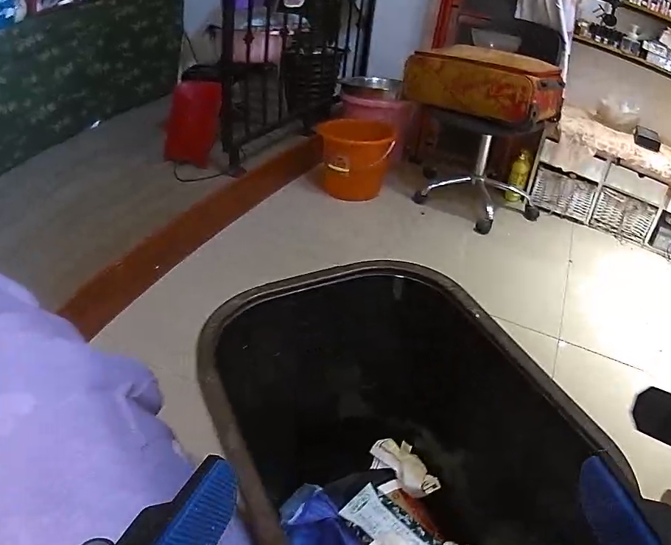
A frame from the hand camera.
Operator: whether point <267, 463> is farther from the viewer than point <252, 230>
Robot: No
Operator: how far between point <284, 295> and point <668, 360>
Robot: 129.7 cm
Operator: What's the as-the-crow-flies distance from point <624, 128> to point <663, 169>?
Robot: 31.4 cm
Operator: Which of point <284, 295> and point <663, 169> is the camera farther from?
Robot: Point <663, 169>
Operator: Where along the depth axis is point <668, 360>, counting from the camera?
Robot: 108.5 cm
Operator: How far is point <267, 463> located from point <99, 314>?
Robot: 95.9 cm
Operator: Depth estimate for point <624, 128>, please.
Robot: 159.8 cm
